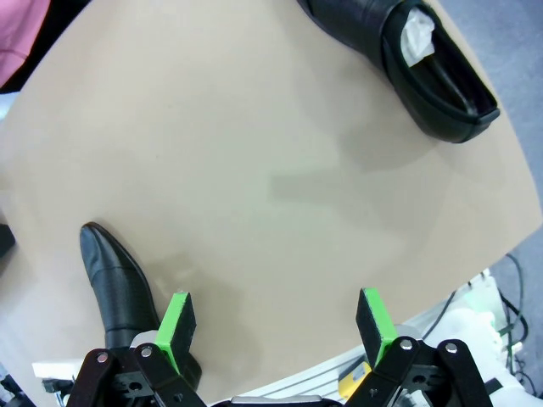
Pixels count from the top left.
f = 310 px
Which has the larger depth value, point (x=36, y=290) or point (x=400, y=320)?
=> Point (x=36, y=290)
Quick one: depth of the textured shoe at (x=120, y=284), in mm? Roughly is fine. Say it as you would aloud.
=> Three hundred forty-one millimetres
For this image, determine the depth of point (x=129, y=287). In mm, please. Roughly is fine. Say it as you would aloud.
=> Three hundred forty-seven millimetres
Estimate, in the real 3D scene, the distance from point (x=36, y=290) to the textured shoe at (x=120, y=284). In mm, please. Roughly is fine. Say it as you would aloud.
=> Two hundred sixty-four millimetres
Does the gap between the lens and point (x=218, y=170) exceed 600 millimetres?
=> No
